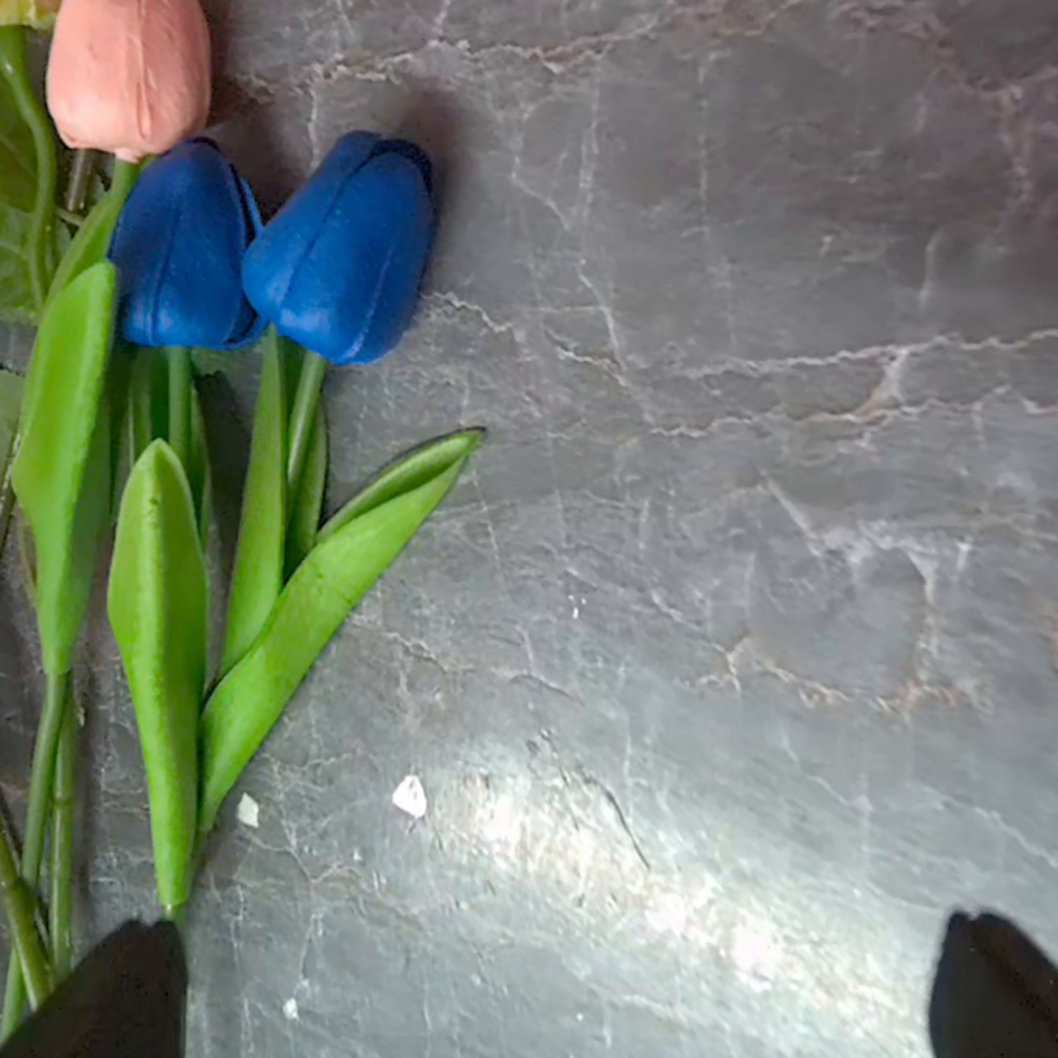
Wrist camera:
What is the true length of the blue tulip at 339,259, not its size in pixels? 4.3 cm
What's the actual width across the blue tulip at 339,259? 3.0 cm
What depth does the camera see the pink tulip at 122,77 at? 22.6 cm
